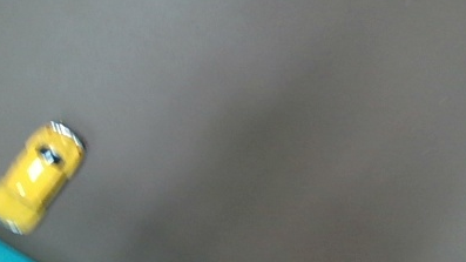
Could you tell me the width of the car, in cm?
Around 4.3 centimeters
